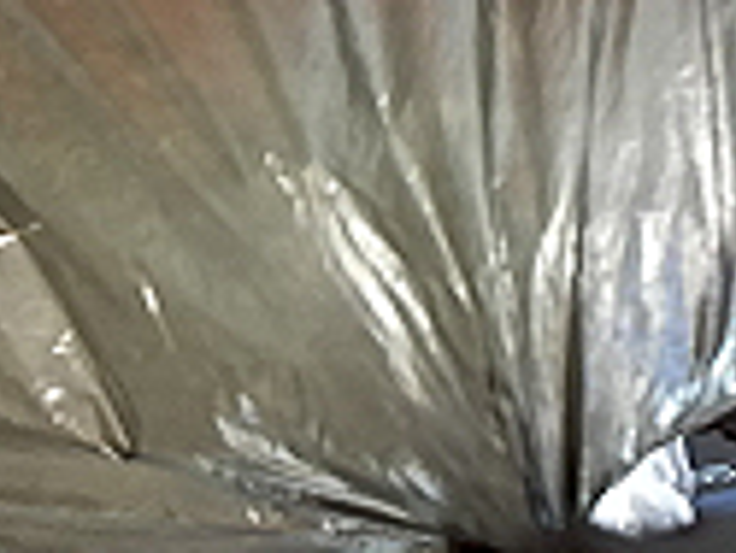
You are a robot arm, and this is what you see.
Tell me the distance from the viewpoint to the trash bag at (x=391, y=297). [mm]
128 mm.
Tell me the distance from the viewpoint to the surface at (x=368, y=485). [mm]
140 mm.
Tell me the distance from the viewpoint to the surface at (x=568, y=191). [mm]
121 mm.
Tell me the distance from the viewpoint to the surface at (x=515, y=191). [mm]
122 mm.
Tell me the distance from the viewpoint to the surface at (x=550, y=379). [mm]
124 mm.
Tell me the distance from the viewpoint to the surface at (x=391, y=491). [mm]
138 mm.
